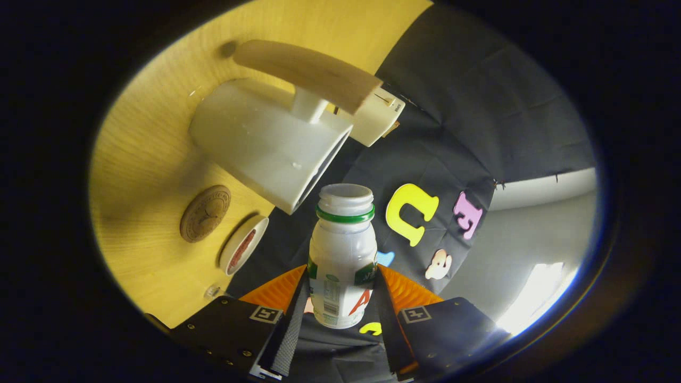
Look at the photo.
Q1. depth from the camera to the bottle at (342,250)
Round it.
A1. 10 centimeters

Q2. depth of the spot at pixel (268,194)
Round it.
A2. 11 centimeters

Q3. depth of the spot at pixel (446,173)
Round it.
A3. 105 centimeters

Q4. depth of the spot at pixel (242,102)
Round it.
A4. 8 centimeters

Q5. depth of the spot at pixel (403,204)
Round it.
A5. 92 centimeters

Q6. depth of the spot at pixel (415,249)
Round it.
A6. 92 centimeters

